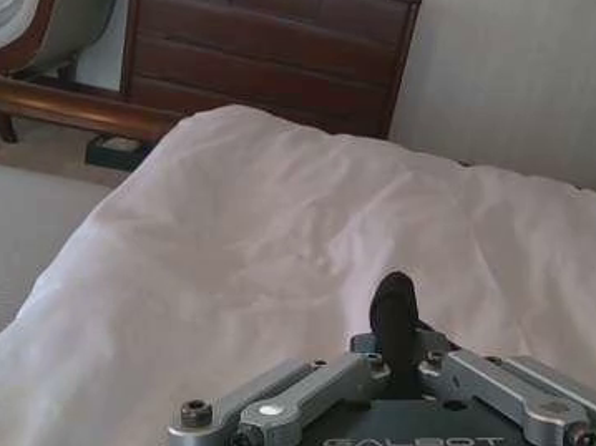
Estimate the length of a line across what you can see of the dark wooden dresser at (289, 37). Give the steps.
Physical size ≈ 115.0 cm
Endpoints: (128, 18), (408, 52)
Size in the image = √((408 − 128)² + (52 − 18)²) = 282 px
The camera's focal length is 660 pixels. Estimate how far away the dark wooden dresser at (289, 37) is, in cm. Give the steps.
Distance from the camera = focal length × physical size ÷ size in the image = 660 × 115.0 ÷ 282 = 269.1 cm
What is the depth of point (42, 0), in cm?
235.7
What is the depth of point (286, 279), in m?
0.724
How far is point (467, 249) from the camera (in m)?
0.874
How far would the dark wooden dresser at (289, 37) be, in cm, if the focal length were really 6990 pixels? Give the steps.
Distance from the camera = focal length × physical size ÷ size in the image = 6990 × 115.0 ÷ 282 = 2850.5 cm
